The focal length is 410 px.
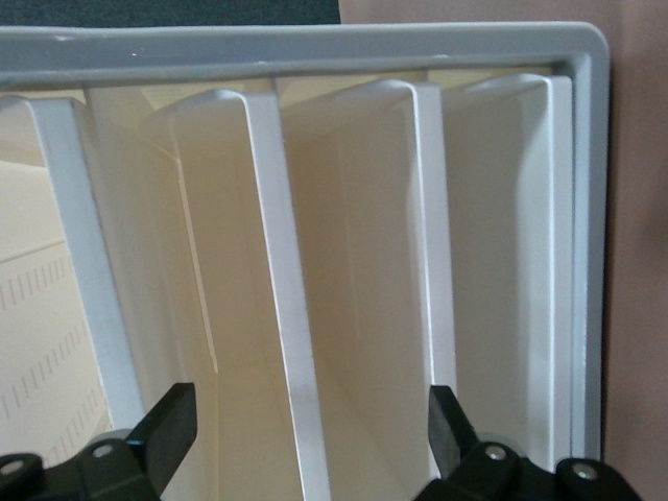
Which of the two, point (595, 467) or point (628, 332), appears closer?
point (595, 467)

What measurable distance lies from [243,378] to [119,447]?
421mm

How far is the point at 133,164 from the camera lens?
0.627 ft

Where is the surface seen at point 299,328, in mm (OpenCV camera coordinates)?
(-15, 29, 159)

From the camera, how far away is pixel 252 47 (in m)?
0.135

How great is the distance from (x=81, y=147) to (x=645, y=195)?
8.74 inches

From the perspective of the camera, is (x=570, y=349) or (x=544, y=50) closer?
(x=544, y=50)

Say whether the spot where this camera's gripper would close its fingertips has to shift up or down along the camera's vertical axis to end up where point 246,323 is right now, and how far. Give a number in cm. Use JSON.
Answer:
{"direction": "down", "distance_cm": 2.6}

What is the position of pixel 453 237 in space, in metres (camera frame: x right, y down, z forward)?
(0.081, -0.012, 0.283)

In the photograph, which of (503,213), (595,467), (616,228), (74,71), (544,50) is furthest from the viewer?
(503,213)

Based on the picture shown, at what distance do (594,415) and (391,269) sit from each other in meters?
0.130

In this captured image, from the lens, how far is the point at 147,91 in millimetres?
143

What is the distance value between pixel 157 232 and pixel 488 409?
242 millimetres

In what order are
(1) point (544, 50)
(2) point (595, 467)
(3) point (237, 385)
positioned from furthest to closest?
(3) point (237, 385)
(1) point (544, 50)
(2) point (595, 467)

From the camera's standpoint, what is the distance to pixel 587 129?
0.183 m

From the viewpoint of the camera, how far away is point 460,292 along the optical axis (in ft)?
0.939

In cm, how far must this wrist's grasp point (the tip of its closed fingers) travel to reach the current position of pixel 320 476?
3.3

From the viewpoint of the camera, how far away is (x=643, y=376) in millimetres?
187

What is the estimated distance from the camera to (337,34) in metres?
0.142

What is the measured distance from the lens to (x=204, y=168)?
474 mm

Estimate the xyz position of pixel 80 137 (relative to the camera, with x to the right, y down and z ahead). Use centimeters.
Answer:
(-8.3, -3.8, 13.0)

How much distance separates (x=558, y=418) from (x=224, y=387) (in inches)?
15.19

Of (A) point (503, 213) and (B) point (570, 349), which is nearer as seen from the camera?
(B) point (570, 349)

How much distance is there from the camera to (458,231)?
0.275 metres

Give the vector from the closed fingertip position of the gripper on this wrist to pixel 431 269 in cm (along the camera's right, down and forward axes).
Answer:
(5.2, -5.6, 1.4)

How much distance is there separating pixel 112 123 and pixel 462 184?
19.8cm

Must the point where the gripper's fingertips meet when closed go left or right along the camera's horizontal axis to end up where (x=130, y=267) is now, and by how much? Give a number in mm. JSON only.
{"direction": "left", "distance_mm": 72}
